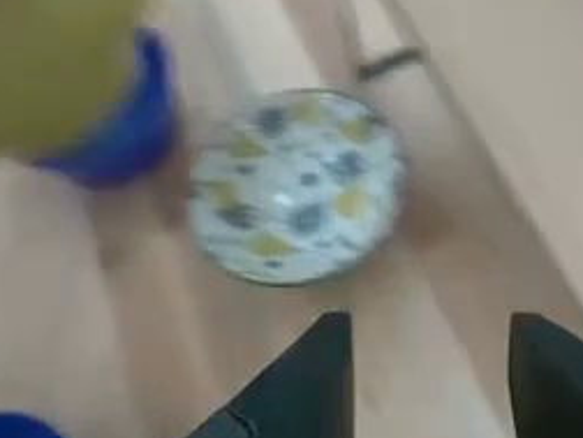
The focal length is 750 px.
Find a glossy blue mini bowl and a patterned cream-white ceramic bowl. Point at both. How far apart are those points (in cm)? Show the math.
Glossy blue mini bowl: pixel (128, 144), depth ≈ 45.6 cm
Patterned cream-white ceramic bowl: pixel (301, 170), depth ≈ 45.1 cm
Offset across the image ≈ 10.7 cm
Depth offset = 45.6 - 45.1 = 0.5 cm
Distance = √(offset across the image² + depth offset²) = √(10.7² + 0.5²) = 10.7 cm
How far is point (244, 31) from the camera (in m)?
0.54
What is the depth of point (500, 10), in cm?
31.5
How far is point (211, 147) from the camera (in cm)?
42.4
